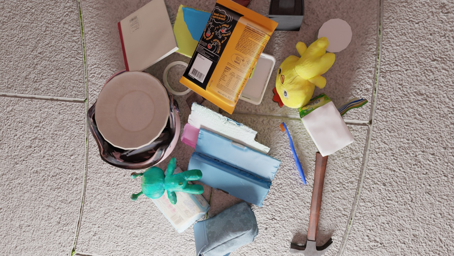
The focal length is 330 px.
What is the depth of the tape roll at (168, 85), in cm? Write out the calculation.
Edge pixels: (177, 60), (177, 95)
True span ≈ 9.5 cm
Span in the image = 95 − 60 = 35 px
Depth = focal length × true span ÷ span in the image = 330 × 9.5 ÷ 35 = 89.6 cm
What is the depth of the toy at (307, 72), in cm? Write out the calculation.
Edge pixels: (328, 41), (278, 105)
True span ≈ 19.4 cm
Span in the image = √((328 − 278)² + (105 − 41)²) = 81 px
Depth = focal length × true span ÷ span in the image = 330 × 19.4 ÷ 81 = 79.0 cm
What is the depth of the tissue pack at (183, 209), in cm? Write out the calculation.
Edge pixels: (165, 190), (192, 224)
True span ≈ 12.5 cm
Span in the image = √((192 − 165)² + (224 − 190)²) = 43 px
Depth = focal length × true span ÷ span in the image = 330 × 12.5 ÷ 43 = 95.9 cm
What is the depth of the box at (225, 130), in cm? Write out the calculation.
Edge pixels: (188, 116), (268, 152)
True span ≈ 23.1 cm
Span in the image = √((268 − 188)² + (152 − 116)²) = 88 px
Depth = focal length × true span ÷ span in the image = 330 × 23.1 ÷ 88 = 86.6 cm
